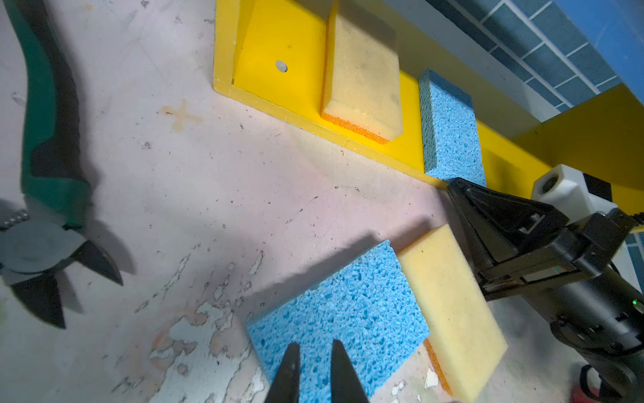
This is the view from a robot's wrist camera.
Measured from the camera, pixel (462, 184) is 8 inches away.
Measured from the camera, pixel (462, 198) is 8 inches away.
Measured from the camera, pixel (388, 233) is 8 inches away.
